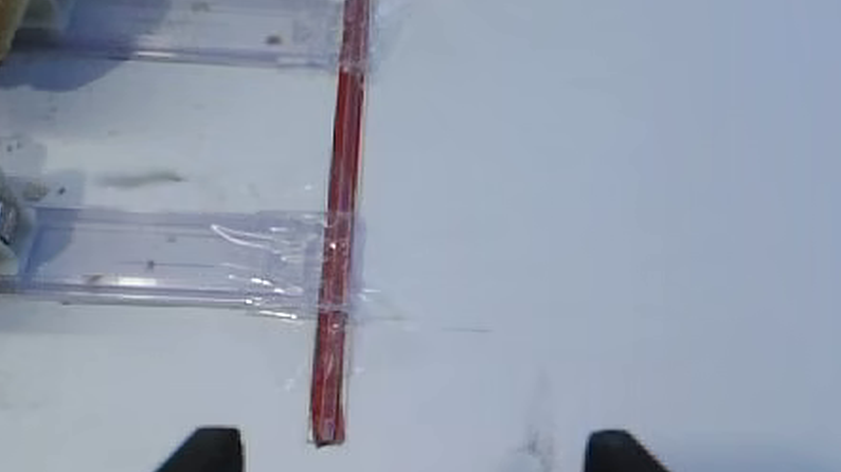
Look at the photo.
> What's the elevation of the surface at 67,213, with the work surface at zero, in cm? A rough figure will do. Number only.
0
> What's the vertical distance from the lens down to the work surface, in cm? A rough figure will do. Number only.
30
